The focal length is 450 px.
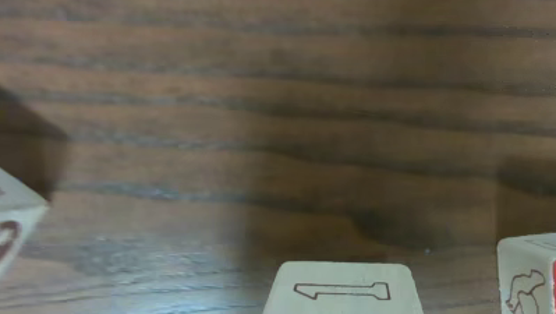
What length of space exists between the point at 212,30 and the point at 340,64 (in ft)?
0.12

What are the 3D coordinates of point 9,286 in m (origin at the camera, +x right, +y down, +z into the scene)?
(-0.073, 0.036, 0.132)

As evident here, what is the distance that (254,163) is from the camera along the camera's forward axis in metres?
0.13

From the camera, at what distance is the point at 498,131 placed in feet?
0.41

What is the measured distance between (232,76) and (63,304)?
0.08 metres

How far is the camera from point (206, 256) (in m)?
0.13

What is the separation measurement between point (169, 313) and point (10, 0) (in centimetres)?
9.6

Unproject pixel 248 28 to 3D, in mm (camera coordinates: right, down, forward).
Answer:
(-8, -36, 132)

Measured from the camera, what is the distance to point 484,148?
125 mm

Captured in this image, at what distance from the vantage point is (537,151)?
12.4cm

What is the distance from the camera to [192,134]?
13.1 cm

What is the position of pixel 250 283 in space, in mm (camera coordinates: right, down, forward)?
(-8, 36, 128)

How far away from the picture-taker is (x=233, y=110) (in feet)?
0.43

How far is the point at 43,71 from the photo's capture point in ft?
0.44

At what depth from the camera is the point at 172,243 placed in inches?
5.11

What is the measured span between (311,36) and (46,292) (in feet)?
0.34

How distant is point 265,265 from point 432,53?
7.7cm
